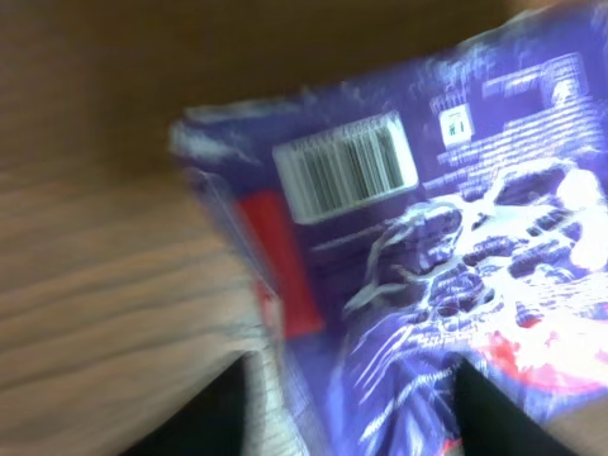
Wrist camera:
What left-right shift would put the TCP in line with the purple snack packet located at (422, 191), in inches?
right 0.8 inches
I need the approach-axis distance from the fingertips to the purple snack packet. Give it in inches.
~1.1 inches
What vertical jog, in the gripper's own frame, puts the fingertips in line with the purple snack packet, in inches?
up 1.4 inches
